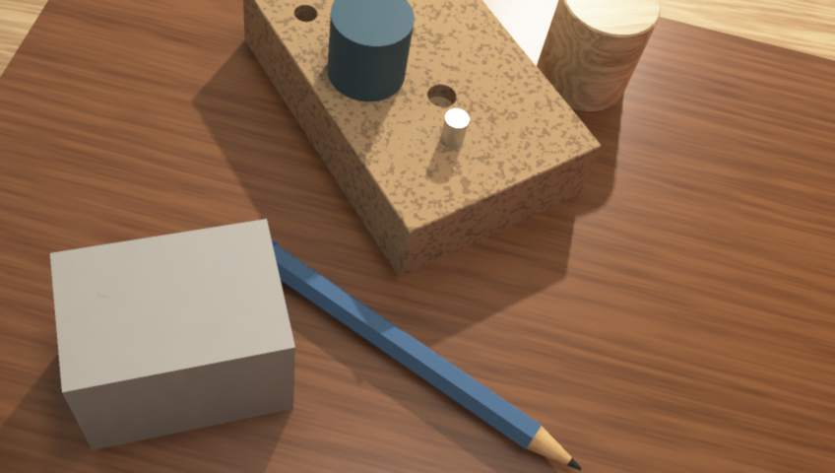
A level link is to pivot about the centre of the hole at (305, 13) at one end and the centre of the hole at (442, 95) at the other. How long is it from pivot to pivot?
6.5cm
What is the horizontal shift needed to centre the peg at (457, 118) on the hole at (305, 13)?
8.1cm
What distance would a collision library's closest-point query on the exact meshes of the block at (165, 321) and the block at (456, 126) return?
4.6cm
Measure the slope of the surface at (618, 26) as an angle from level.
0 deg
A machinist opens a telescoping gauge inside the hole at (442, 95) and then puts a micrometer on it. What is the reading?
1.1cm
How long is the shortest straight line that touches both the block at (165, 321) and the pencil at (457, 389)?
0.4cm
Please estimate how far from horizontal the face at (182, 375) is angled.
90 deg
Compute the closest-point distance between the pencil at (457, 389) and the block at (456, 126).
1.9cm
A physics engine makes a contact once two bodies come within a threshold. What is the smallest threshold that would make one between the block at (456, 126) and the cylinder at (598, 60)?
1.8cm
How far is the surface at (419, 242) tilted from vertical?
0 deg
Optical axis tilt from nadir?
32 deg
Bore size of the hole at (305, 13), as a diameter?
0.9cm
